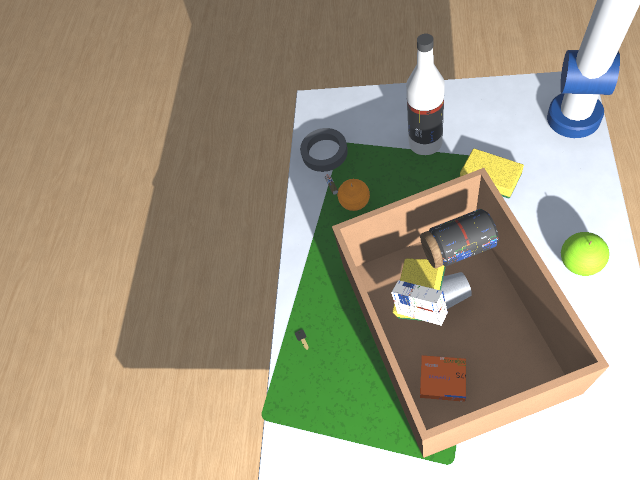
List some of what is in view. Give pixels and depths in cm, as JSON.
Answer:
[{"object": "bottle", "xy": [425, 101], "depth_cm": 114.3}, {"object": "sponge", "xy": [497, 170], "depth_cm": 121.0}]

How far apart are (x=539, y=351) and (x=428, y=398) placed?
0.722ft

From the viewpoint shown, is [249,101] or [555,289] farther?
[249,101]

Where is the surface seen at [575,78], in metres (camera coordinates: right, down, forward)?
(0.501, -0.317, 1.128)

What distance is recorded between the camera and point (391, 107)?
54.31 inches

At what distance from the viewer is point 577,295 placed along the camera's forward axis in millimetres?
1088

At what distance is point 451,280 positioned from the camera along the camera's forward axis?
1.074 meters

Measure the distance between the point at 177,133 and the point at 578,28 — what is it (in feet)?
5.635

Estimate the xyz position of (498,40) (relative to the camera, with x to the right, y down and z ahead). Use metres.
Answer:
(0.744, -0.832, 2.397)

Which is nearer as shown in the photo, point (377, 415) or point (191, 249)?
point (377, 415)

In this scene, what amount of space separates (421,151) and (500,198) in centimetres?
31.0

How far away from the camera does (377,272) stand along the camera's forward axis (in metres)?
1.174

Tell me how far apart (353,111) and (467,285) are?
1.792ft

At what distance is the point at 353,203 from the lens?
1212 mm

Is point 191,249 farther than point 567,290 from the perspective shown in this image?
Yes

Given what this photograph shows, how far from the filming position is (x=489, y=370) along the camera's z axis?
1.044 meters

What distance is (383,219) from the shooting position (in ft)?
3.500

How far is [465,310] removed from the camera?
1.106 meters
